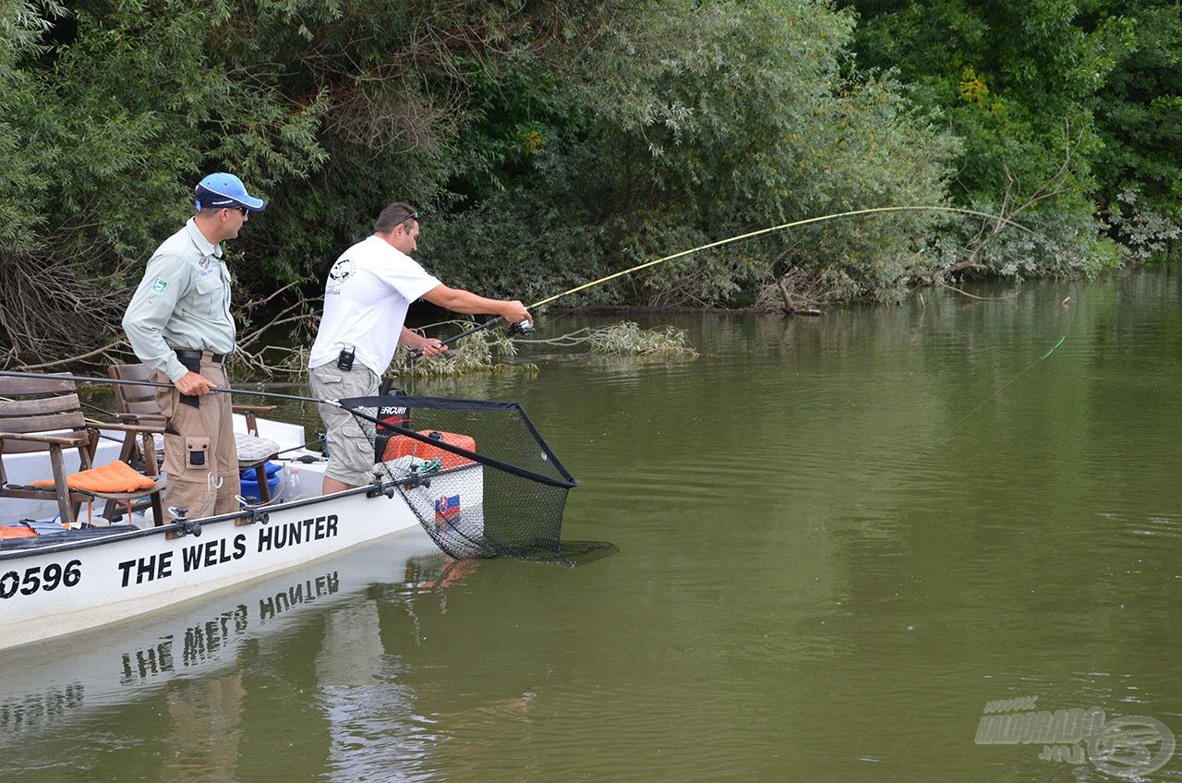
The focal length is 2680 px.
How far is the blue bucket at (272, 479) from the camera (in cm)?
1587.5
